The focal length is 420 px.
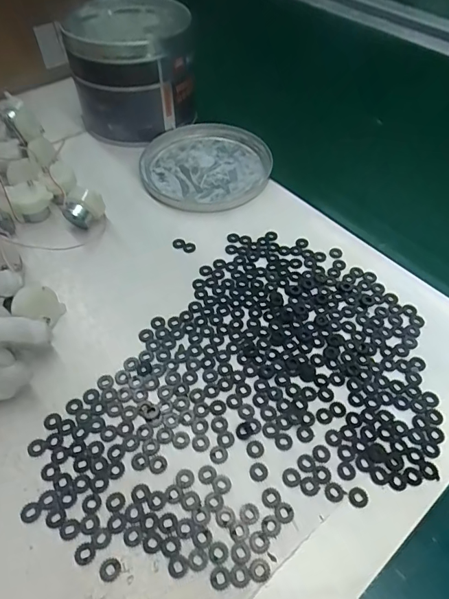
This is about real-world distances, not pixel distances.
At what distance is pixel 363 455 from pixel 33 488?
19.5cm

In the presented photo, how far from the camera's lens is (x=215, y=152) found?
0.454 m

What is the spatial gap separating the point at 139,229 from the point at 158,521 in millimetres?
233

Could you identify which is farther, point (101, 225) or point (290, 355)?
point (101, 225)

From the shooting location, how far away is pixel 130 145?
1.484ft

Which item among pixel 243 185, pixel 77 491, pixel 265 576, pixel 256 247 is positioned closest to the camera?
pixel 265 576

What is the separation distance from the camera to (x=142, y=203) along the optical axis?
1.293ft

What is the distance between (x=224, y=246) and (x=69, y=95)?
11.14 inches

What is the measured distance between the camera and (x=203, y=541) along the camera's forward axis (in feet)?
0.747

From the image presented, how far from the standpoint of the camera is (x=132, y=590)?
214mm

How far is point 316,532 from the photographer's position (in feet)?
0.759

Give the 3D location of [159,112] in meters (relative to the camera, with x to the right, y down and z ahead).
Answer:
(-0.066, -0.191, 0.433)

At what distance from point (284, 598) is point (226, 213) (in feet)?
0.957

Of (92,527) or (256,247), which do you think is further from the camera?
(256,247)

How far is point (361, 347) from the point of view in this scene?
0.302 metres

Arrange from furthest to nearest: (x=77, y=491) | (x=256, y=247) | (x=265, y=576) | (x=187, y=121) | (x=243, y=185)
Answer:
(x=187, y=121)
(x=243, y=185)
(x=256, y=247)
(x=77, y=491)
(x=265, y=576)

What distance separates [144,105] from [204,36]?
97mm

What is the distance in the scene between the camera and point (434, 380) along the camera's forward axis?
286 millimetres

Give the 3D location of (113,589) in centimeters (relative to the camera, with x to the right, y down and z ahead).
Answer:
(-5.6, 14.6, 21.3)

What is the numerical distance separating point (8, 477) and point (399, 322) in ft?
0.917

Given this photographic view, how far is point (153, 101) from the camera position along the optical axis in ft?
1.379

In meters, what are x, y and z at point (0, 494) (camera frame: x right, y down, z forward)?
(-0.128, 0.111, 0.241)

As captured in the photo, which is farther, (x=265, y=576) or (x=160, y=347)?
(x=160, y=347)
